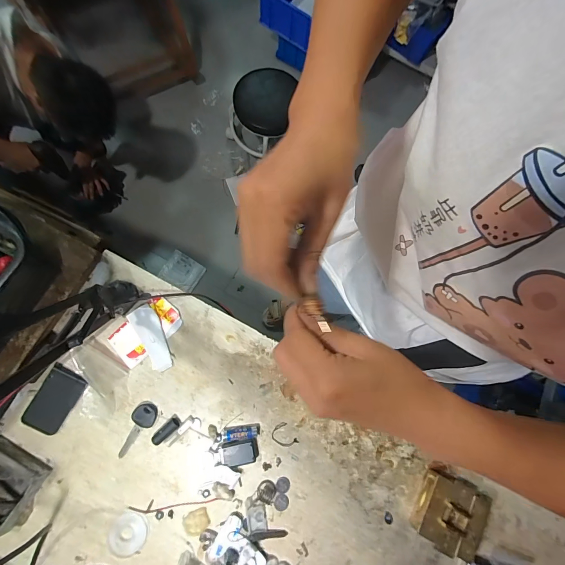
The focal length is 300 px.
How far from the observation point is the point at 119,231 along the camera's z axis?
1256 millimetres

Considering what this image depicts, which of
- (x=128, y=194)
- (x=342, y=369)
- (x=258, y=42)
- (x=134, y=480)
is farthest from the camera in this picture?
(x=258, y=42)

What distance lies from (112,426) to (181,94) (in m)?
1.482

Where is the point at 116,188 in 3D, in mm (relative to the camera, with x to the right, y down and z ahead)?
(-687, -389, 1241)

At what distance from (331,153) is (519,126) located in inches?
3.43

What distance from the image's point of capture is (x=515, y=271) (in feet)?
0.555

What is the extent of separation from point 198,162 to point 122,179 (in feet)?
1.077

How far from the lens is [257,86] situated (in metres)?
1.171

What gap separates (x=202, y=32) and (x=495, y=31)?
1845 millimetres

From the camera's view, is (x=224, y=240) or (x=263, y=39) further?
(x=263, y=39)

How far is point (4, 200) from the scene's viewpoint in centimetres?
47.7

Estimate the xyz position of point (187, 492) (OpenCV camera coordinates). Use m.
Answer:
(-0.130, 0.286, 0.407)

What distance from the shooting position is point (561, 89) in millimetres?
122

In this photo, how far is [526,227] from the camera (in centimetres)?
15.5

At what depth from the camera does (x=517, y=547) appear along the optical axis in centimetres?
42.3

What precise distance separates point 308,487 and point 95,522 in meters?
0.284

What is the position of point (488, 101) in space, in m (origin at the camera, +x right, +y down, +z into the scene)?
(0.099, -0.087, 0.143)

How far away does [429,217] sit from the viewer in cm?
20.1

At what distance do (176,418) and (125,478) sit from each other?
0.317ft

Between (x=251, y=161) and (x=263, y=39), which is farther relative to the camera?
(x=263, y=39)

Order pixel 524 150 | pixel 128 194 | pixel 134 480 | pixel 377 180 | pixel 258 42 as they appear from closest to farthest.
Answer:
1. pixel 524 150
2. pixel 377 180
3. pixel 134 480
4. pixel 128 194
5. pixel 258 42

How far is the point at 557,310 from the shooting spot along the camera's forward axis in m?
0.163

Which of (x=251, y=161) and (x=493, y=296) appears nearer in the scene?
(x=493, y=296)
